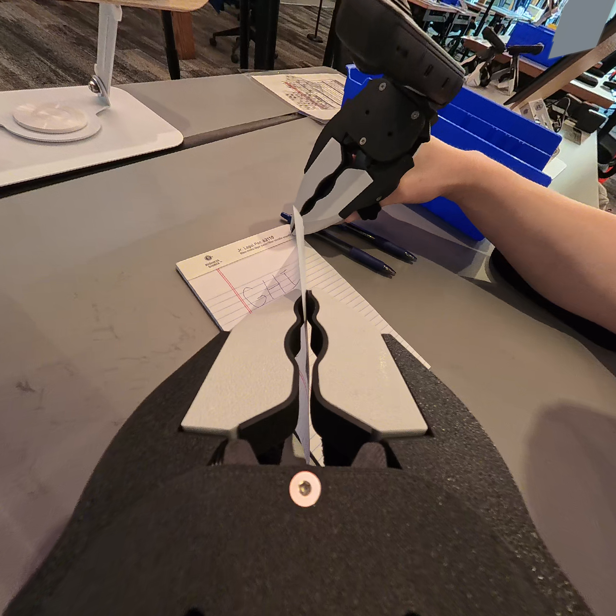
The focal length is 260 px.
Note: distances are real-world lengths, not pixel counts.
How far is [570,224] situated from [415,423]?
0.32 meters

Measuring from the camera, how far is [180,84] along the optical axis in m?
0.42

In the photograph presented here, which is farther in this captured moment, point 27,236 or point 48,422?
point 27,236

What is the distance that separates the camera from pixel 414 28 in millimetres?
142

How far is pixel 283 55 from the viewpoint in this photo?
121.16 inches

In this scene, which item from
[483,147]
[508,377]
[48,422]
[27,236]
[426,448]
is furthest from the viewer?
[483,147]

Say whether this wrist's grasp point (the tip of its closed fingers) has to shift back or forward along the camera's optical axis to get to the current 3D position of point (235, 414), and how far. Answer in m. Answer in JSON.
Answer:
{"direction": "back", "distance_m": 0.077}

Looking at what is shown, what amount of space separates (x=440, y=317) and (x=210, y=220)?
0.26m

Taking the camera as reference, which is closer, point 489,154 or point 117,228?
point 117,228

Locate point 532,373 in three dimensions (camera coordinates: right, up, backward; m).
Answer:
(0.219, -0.064, -0.253)

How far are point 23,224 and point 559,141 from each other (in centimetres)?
66.7

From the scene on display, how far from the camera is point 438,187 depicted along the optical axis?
26.1 cm

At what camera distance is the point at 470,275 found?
31.9 cm

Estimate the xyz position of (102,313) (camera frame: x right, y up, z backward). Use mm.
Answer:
(-150, -4, -189)

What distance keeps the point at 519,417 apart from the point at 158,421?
10.94 inches

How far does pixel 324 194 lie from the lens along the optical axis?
0.861 feet

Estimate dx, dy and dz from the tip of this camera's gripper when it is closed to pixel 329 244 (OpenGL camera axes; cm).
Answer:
(2.4, 6.3, -14.5)

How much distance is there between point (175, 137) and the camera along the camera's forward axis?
0.33 m

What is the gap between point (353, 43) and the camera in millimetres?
147

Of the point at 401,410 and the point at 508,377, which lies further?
the point at 508,377

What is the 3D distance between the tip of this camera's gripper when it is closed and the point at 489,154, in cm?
31.4

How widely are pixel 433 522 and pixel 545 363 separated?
31.2 centimetres

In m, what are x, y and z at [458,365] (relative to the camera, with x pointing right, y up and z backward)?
(0.139, -0.053, -0.238)

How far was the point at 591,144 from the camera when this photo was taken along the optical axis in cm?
101.2

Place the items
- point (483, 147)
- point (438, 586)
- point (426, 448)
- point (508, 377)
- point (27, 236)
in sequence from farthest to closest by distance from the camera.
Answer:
point (483, 147), point (508, 377), point (27, 236), point (426, 448), point (438, 586)

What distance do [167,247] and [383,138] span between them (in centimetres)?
21.0

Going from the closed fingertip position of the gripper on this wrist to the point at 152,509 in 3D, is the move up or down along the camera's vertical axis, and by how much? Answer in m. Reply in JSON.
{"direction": "down", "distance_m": 0.044}
